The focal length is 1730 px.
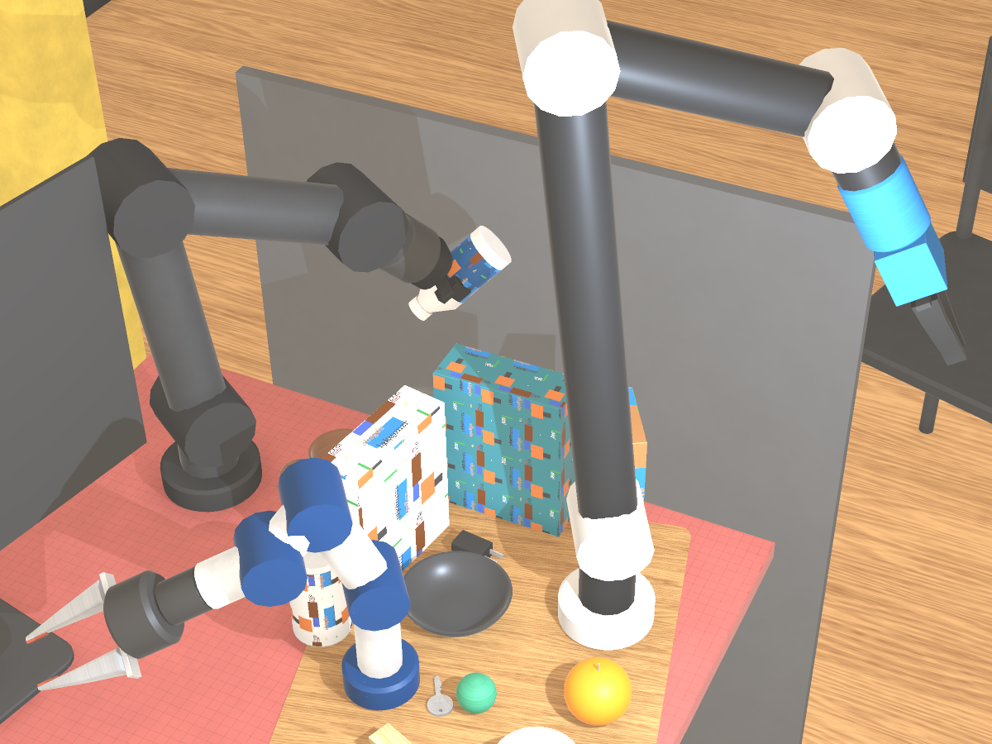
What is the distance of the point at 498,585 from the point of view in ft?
6.393

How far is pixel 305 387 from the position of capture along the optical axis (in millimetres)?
2652

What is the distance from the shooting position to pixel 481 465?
6.613ft

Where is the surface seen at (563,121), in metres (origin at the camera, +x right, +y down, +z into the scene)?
(0.058, -0.216, 1.491)

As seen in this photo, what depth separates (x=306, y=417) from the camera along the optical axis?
7.237 ft

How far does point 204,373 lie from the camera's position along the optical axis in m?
1.971

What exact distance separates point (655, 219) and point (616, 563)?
0.530 metres

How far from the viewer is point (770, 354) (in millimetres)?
2211

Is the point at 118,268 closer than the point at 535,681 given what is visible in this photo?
No

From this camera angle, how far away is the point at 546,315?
2.343 metres

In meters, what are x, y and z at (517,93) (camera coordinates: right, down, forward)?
(0.054, -0.709, 4.396)

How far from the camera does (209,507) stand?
206.3 centimetres

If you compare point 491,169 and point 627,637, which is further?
point 491,169

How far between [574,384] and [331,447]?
0.477m

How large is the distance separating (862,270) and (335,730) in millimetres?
828

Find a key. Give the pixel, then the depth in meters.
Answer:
(439, 701), 1.837 meters

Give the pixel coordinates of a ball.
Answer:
(476, 693)

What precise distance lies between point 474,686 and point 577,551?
17.7cm
